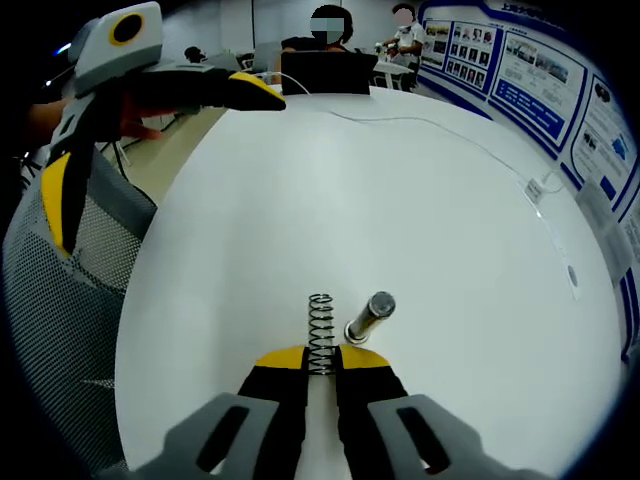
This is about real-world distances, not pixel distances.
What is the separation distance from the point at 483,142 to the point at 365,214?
439 millimetres

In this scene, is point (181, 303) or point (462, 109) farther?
point (462, 109)

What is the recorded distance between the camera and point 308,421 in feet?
0.31

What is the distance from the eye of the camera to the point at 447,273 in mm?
154

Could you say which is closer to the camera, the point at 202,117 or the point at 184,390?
the point at 184,390

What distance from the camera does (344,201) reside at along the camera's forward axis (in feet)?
0.64

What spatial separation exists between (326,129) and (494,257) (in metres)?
0.28

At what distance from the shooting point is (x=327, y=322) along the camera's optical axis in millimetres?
131

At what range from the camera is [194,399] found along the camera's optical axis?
9.3cm

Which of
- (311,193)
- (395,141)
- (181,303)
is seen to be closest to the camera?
(181,303)

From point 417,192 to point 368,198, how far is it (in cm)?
6.1

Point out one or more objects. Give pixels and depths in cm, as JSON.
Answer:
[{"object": "short metal pin", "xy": [368, 318], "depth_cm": 8.6}, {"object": "small spring", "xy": [320, 326], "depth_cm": 12.9}]

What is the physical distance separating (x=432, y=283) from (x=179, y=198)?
26.9 centimetres

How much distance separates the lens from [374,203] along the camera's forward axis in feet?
0.64

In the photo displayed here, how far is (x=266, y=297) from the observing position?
0.459ft

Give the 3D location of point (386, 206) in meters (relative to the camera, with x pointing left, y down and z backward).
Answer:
(-0.060, -0.040, -0.193)

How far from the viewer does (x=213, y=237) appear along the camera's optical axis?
16.6 centimetres

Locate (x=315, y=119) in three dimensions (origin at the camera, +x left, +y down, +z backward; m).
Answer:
(0.014, -0.218, -0.310)
